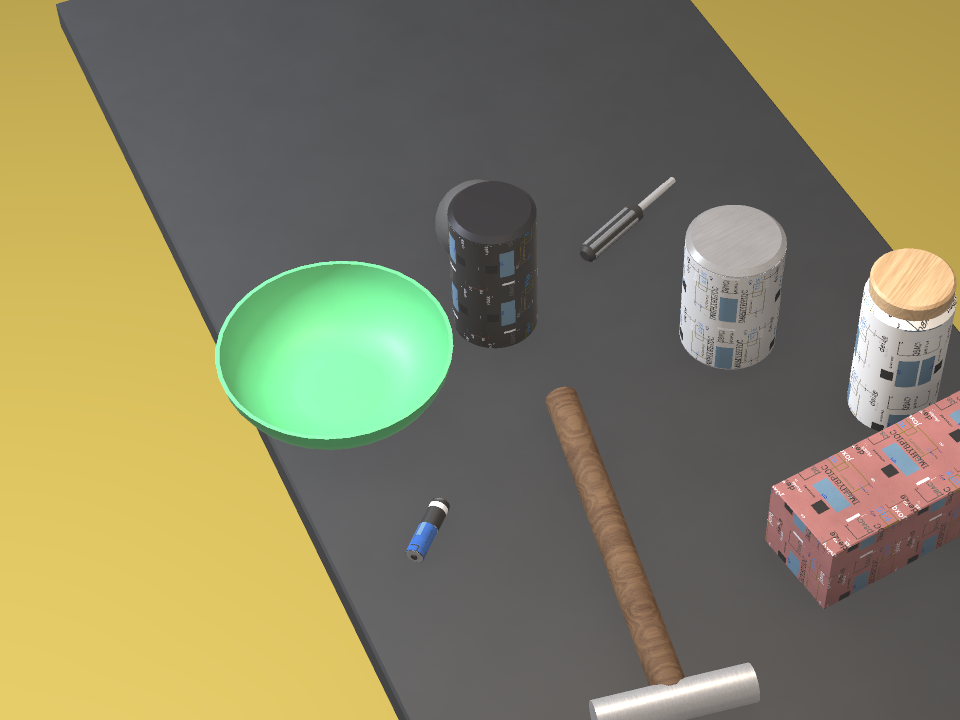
Taking the jar at pixel (x=901, y=337) as the closer one, how much farther is point (x=51, y=340) in metres?
About 1.25 metres.
what is distance of the battery at pixel (x=427, y=529) to the camera
(Unit: metres)
About 1.49 metres.
i need the depth for the screwdriver at pixel (x=619, y=225)
(Unit: metres)
About 1.69 metres.
From where this photo was taken, how far away is the can at pixel (x=732, y=286) in metres?
About 1.53 metres.
point (x=822, y=322) further than 0.72 metres from cam
Return a boolean.
True
Compute the depth of point (x=627, y=120) in camera coordinates. (Unit: metres)
About 1.79 metres.
How far would I have to move to get from the can at pixel (x=732, y=286) to the screwdriver at pixel (x=619, y=225) in a straight line in metres?
About 0.18 metres.
